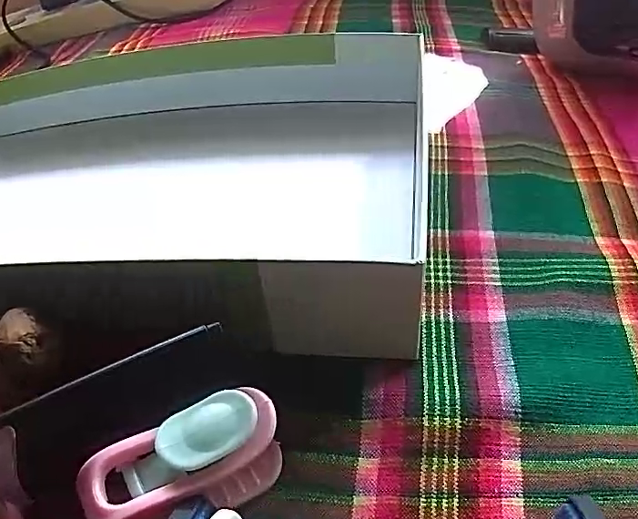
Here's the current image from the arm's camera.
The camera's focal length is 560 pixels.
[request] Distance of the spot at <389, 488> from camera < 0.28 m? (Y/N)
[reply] Y
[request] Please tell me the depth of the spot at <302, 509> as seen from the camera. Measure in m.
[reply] Roughly 0.118 m
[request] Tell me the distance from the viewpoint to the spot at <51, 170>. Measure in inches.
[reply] Roughly 9.5 in
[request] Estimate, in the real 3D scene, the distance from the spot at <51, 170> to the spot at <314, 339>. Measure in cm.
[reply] Roughly 17.3 cm
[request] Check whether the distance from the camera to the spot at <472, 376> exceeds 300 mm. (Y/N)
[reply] N
